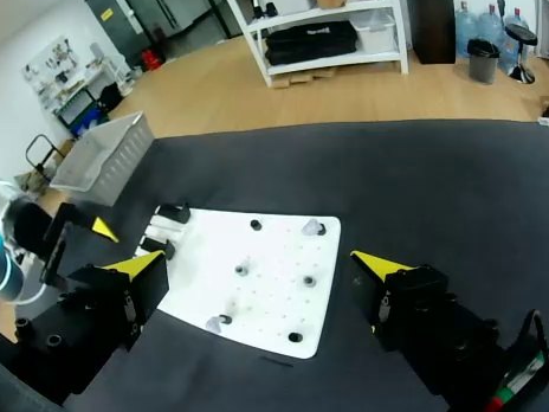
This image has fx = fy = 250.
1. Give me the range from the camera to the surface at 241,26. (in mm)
1508 mm.
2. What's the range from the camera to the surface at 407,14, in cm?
138.9 cm.
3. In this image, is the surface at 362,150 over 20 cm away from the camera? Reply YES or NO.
YES.
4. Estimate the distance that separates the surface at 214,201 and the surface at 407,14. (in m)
2.190 m.
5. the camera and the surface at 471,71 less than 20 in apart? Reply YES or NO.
NO.
